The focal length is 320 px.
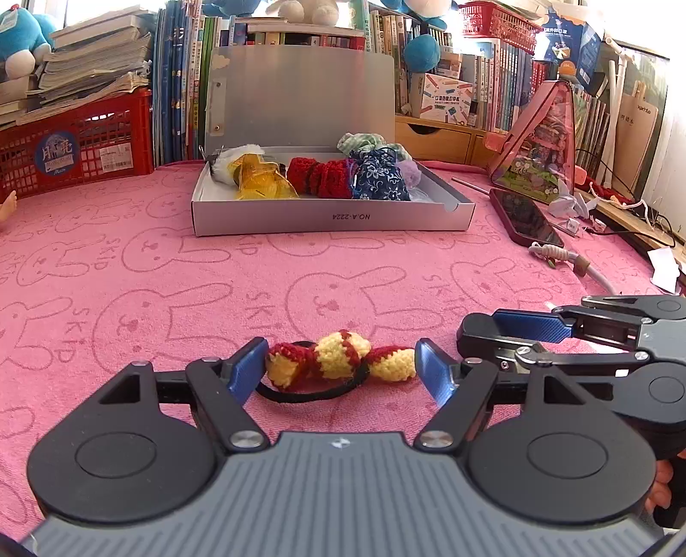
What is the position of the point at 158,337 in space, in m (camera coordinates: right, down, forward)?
(-0.116, 0.043, 0.176)

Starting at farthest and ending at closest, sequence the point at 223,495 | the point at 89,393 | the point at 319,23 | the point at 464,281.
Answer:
1. the point at 319,23
2. the point at 464,281
3. the point at 89,393
4. the point at 223,495

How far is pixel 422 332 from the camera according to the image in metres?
0.210

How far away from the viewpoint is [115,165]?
413mm

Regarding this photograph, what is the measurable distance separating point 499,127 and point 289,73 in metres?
0.508

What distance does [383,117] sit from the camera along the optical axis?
20.15 inches

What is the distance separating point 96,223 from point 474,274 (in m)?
0.411

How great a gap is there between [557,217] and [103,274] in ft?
2.105

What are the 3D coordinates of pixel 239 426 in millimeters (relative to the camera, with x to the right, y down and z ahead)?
(-23, 35, 63)

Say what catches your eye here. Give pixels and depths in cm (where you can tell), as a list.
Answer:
- open grey box (330, 217): 30.4 cm
- crocheted hair tie (339, 362)
- pink cloth (172, 279): 22.6 cm

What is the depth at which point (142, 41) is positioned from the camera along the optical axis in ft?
1.063

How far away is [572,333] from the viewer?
0.521ft

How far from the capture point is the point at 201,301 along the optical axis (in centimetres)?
21.1

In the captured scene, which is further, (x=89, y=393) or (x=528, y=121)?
(x=528, y=121)

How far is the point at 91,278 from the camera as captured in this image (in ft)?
0.692

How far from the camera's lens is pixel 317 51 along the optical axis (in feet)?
1.490

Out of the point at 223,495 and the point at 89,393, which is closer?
the point at 223,495

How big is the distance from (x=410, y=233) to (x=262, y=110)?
0.325 meters
